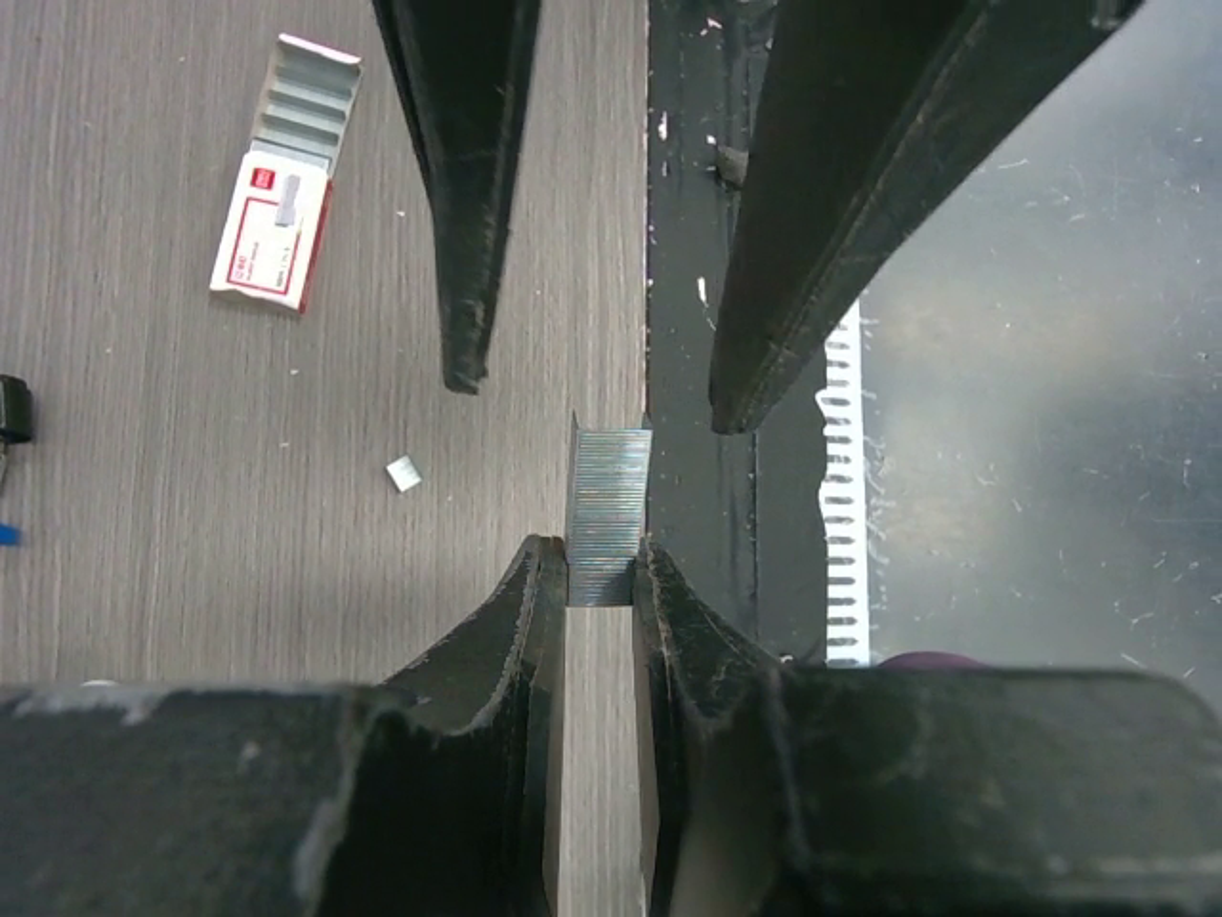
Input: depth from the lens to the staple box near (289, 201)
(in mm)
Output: 348mm
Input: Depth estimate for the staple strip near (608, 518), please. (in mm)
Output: 127mm
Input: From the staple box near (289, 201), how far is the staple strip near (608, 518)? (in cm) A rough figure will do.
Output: 30cm
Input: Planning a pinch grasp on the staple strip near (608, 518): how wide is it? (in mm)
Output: 13mm
